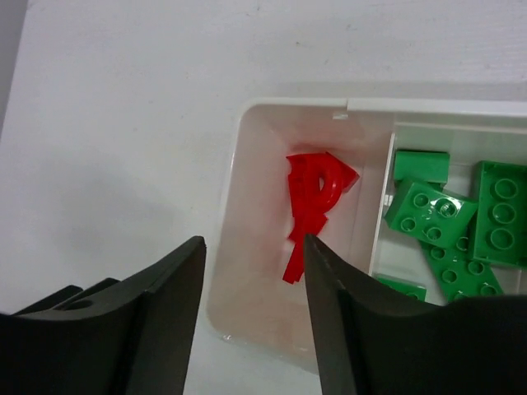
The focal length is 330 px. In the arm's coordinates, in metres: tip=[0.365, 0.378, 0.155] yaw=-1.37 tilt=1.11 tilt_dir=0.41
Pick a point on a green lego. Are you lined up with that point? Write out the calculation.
Green lego: at (432, 216)
Where the gripper would land if lowered vertically: (319, 250)
Gap right in the image ≈ 0.080 m
Gap up in the image ≈ 0.015 m
Image right, in the arm's axes = (cos(yaw), sin(yaw)) = (cos(-1.37), sin(-1.37)) = (0.199, -0.980)
Image up, in the arm's axes = (-sin(yaw), cos(yaw)) = (0.980, 0.199)
Move = gap right × image right + gap up × image up = 0.080 × (0.199, -0.980) + 0.015 × (0.980, 0.199) = (0.031, -0.075) m
New position = tip + move = (0.365, 0.378) + (0.031, -0.075) = (0.396, 0.303) m
Length of the move = √(0.031² + (-0.075)²) = 0.081 m
Lined up (within 0.02 m)? 0.081 ≥ 0.02, so no
